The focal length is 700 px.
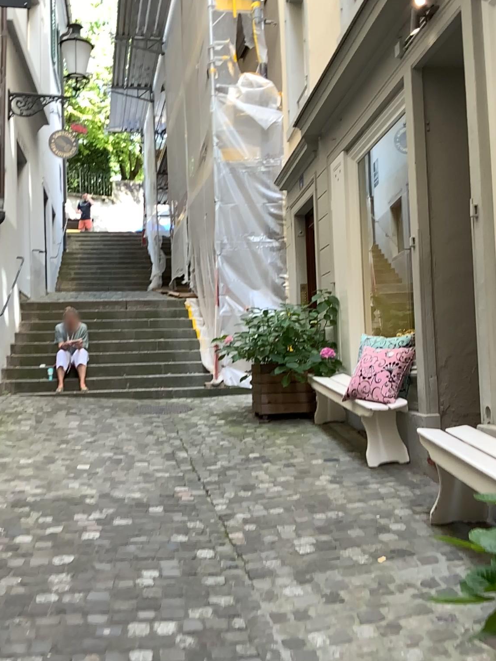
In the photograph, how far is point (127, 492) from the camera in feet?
14.4

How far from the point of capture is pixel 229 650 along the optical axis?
2456 millimetres

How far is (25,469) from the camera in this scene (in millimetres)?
4896

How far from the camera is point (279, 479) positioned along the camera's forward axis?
4603 millimetres

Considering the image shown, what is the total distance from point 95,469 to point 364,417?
75.7 inches

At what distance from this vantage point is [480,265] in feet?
12.0

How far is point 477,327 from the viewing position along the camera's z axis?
380cm

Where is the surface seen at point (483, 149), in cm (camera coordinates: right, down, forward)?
(120, -92, 366)

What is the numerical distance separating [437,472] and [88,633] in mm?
2080

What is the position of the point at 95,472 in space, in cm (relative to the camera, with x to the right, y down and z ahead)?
(-106, 99, 482)

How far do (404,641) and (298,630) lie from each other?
38 centimetres

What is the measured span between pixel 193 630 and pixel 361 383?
99.5 inches

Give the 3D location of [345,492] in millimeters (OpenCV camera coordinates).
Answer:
(586, 979, 4248)

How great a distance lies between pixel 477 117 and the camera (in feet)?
12.1

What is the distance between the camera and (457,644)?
8.03 feet

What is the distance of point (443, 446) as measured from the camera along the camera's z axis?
11.2 ft
